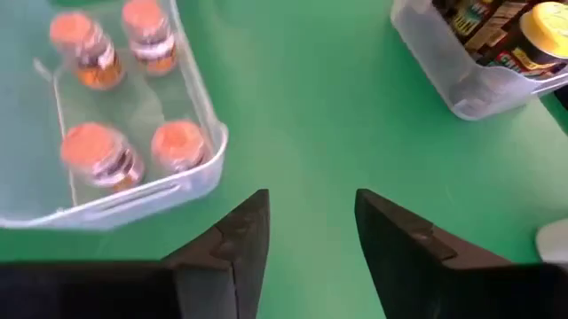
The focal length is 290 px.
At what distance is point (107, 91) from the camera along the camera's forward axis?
11.24 inches

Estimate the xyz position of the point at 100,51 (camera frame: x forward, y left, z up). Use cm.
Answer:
(25.3, 16.4, 9.5)

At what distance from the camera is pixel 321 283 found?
247 millimetres

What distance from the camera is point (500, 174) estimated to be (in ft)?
1.041

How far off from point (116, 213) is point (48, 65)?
7.60 inches

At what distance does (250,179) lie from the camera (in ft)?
0.898

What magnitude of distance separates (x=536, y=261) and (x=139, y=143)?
0.404 meters

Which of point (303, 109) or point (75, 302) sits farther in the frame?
point (303, 109)

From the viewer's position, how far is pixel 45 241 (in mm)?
230

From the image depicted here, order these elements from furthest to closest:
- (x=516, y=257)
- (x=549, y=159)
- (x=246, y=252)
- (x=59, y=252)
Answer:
(x=549, y=159), (x=516, y=257), (x=59, y=252), (x=246, y=252)

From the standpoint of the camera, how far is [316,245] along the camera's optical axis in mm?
259

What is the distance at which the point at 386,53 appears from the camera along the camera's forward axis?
0.361 meters

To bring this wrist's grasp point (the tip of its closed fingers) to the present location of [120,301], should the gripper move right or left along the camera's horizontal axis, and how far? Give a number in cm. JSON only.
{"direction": "left", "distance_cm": 3.1}

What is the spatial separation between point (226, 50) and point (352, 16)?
177 mm

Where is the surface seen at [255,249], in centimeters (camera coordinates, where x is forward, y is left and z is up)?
(8.0, 0.8, -2.5)

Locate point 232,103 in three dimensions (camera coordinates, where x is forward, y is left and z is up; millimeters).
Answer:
(302, 54, 58)

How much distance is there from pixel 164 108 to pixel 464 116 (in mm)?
318

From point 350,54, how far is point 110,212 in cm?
30.2

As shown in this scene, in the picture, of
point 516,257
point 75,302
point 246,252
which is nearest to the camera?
point 75,302

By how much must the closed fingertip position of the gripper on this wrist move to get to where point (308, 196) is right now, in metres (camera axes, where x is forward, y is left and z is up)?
(0.167, -0.012, -0.017)

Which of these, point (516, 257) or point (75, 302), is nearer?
point (75, 302)

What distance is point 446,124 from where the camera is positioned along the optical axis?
0.332m

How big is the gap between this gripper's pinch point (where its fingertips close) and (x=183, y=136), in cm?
13.5

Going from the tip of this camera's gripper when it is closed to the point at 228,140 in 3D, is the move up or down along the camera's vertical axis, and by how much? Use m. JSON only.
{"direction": "up", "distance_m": 0.037}

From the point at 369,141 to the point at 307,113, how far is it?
7.3cm

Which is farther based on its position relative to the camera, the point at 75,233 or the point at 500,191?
the point at 500,191

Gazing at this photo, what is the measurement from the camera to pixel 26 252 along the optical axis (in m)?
0.225
